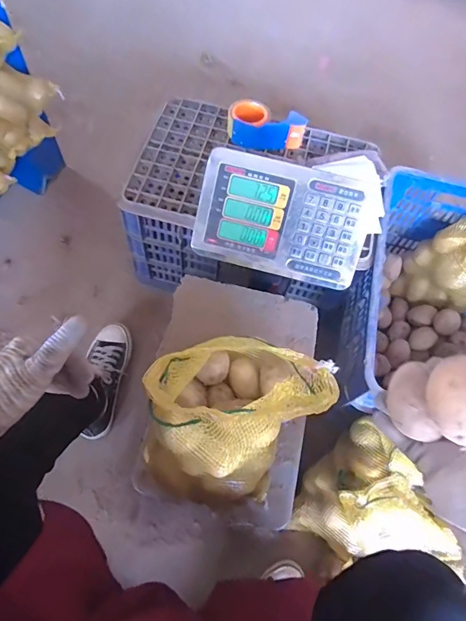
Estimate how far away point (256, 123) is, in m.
0.759
